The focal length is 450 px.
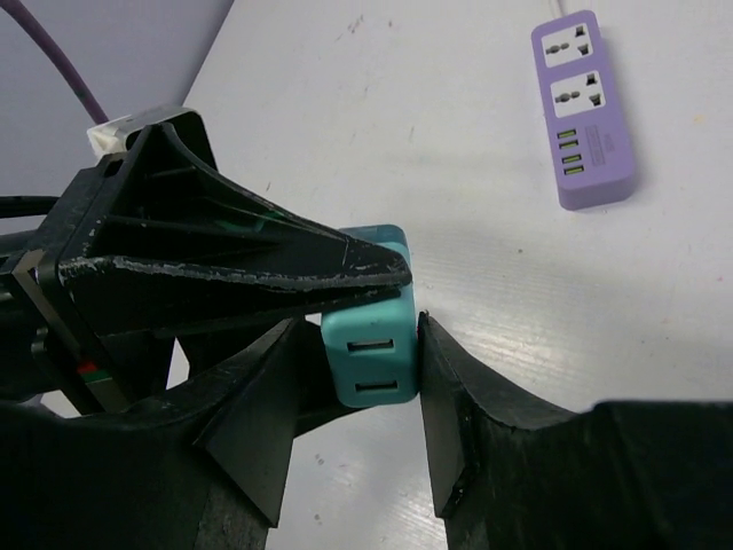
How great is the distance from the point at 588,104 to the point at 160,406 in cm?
34.4

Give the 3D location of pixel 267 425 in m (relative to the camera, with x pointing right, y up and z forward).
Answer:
(-0.024, -0.034, 0.100)

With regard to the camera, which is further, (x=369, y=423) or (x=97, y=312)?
(x=369, y=423)

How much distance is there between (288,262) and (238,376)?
0.125ft

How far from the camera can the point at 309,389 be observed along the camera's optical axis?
0.482 ft

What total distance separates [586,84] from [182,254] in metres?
0.323

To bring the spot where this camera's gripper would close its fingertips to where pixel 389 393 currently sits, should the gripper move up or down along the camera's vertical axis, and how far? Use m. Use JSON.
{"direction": "down", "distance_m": 0.018}

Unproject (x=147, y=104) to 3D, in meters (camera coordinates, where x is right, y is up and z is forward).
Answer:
(-0.303, 0.222, 0.590)

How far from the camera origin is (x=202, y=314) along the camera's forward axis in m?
0.112

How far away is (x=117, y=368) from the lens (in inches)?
4.59

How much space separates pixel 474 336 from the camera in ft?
1.088

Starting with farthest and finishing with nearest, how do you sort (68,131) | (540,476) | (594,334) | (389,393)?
(68,131)
(594,334)
(389,393)
(540,476)

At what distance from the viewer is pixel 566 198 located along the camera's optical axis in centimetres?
32.2

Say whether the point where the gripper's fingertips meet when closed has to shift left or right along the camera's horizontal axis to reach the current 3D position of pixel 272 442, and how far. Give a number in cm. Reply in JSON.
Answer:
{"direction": "left", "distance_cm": 1.9}

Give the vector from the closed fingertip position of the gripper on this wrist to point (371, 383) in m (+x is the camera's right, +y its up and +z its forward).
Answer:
(0.004, -0.015, -0.014)

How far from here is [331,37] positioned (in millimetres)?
528

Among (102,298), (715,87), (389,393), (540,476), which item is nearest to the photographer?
(540,476)

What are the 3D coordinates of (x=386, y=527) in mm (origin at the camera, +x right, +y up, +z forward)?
(8, -178, 312)

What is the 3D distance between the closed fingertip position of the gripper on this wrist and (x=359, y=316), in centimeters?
3.1

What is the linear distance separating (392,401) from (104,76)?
0.591 metres

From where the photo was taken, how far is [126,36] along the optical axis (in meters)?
0.554

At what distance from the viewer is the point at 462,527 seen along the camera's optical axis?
73 mm

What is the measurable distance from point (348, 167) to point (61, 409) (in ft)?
1.397

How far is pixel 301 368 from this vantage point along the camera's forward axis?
14.2 cm

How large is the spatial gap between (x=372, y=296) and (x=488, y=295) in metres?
0.235

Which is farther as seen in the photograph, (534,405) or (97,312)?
(97,312)

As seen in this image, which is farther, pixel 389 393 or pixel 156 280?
pixel 389 393
